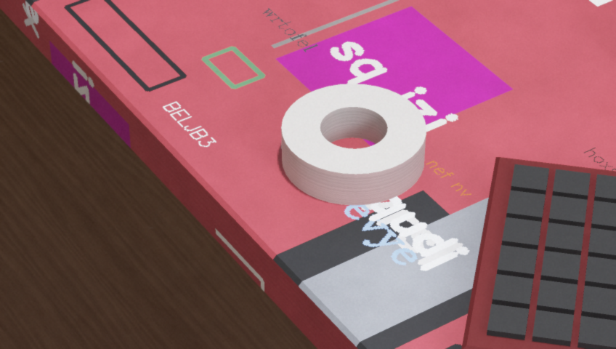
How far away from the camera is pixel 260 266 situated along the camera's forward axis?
0.860 meters

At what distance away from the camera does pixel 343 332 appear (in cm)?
80.9

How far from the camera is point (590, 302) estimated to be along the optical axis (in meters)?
0.797

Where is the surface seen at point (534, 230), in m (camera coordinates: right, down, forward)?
(0.100, 0.025, 0.832)

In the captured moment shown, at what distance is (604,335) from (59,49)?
0.350 meters

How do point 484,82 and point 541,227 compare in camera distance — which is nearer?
point 541,227

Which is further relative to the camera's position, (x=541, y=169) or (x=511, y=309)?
(x=541, y=169)

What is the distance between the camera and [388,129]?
884 millimetres

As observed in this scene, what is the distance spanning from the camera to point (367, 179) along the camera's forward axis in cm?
86.1

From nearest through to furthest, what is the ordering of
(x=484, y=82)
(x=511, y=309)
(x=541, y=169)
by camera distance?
(x=511, y=309), (x=541, y=169), (x=484, y=82)

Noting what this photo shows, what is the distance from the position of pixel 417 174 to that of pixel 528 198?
0.195 ft

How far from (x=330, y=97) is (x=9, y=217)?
138.4cm

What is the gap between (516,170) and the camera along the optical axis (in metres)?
0.864

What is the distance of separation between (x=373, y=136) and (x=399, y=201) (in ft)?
0.148

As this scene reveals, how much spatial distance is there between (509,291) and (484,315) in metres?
0.017

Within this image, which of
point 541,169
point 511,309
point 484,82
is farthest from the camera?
point 484,82

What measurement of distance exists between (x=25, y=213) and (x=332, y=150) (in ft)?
4.635

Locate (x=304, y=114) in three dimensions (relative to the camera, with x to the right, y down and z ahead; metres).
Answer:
(-0.002, -0.029, 0.892)

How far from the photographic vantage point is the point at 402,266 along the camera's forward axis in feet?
2.751

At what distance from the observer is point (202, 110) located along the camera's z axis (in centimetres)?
92.5

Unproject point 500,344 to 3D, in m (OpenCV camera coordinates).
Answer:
(0.080, 0.071, 0.781)

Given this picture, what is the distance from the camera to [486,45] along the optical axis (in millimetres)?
968
